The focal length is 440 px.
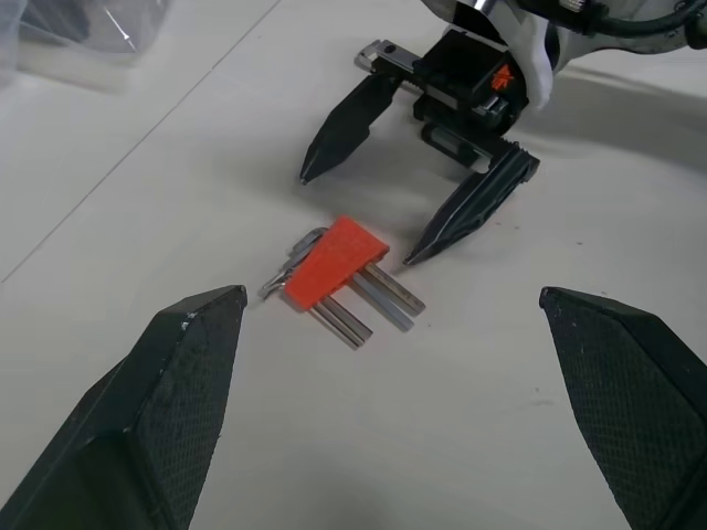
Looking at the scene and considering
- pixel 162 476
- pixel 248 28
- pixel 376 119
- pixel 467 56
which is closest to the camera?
pixel 162 476

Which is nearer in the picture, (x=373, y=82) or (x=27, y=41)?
(x=373, y=82)

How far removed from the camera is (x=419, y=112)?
0.231 metres

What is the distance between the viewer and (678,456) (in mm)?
61

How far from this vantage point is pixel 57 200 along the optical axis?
235 millimetres

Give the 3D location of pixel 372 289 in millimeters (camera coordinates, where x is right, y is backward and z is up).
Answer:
(9, -200, -9)

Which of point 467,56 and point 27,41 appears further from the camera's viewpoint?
point 27,41

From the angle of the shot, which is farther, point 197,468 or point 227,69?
point 227,69

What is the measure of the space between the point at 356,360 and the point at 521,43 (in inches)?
5.94

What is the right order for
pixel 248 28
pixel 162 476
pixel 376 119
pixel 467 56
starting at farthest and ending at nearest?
pixel 248 28
pixel 376 119
pixel 467 56
pixel 162 476

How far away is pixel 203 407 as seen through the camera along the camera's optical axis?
0.076m

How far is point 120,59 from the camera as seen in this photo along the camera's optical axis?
0.986ft

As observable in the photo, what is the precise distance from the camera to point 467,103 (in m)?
0.195

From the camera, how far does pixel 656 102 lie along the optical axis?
0.270 metres

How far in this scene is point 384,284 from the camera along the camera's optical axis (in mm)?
202

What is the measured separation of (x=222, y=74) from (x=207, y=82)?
0.013 metres

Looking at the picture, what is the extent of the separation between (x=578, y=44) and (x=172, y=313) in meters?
0.223

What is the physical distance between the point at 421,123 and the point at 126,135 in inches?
7.04

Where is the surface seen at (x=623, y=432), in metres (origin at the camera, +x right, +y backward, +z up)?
(0.045, -0.073, -0.027)

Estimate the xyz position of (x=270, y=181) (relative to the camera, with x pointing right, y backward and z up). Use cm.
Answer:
(-4.5, -23.7, 4.8)

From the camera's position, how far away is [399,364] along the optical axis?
18.2cm

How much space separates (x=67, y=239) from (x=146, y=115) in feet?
0.325

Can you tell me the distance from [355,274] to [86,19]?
0.268m
